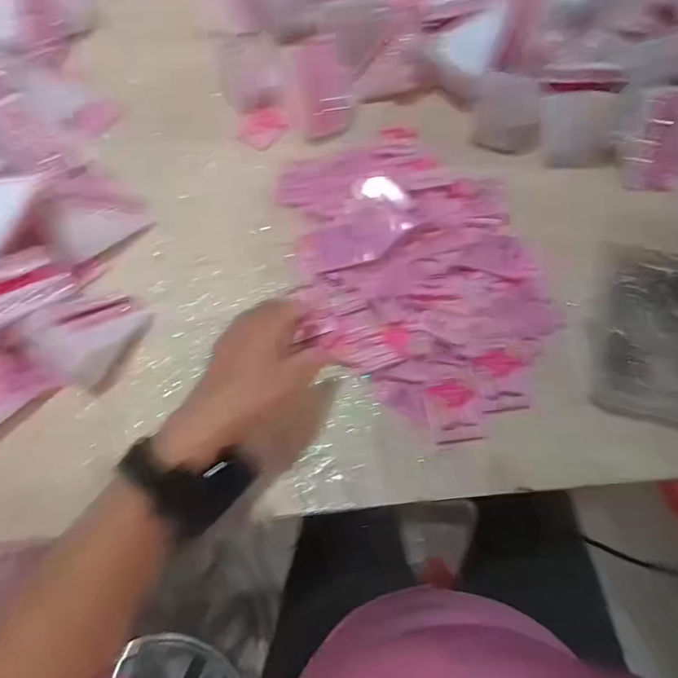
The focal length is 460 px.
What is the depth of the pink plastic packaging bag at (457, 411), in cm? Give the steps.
Opposite edges: (453, 379), (453, 443)
True span ~ 5.5 cm
Span in the image = 443 - 379 = 64 px
Depth = focal length * true span / span in the image = 460 * 5.5 / 64 = 39.5 cm
